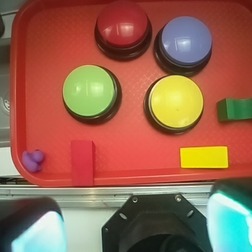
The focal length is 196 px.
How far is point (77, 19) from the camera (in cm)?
30.4
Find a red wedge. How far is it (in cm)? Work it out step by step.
Location: (82, 163)
Endpoints: (83, 141), (83, 186)
Apparent span = 186 - 141 = 45 px
Real span ≈ 6.4 cm
Distance = focal length · real span / apparent span = 196 · 6.4 / 45 = 27.9 cm
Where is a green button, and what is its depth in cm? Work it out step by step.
Location: (89, 92)
Endpoints: (63, 90), (115, 90)
Apparent span = 115 - 63 = 52 px
Real span ≈ 7.3 cm
Distance = focal length · real span / apparent span = 196 · 7.3 / 52 = 27.5 cm
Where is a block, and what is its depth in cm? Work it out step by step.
Location: (241, 108)
Endpoints: (241, 99), (243, 119)
Apparent span = √((243 - 241)² + (119 - 99)²) = 20 px
Real span ≈ 3.0 cm
Distance = focal length · real span / apparent span = 196 · 3.0 / 20 = 29.4 cm
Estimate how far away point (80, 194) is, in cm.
29.3
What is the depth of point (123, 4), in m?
0.270
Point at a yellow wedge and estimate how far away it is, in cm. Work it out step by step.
Location: (203, 157)
Endpoints: (180, 157), (228, 157)
Apparent span = 228 - 180 = 48 px
Real span ≈ 6.6 cm
Distance = focal length · real span / apparent span = 196 · 6.6 / 48 = 26.9 cm
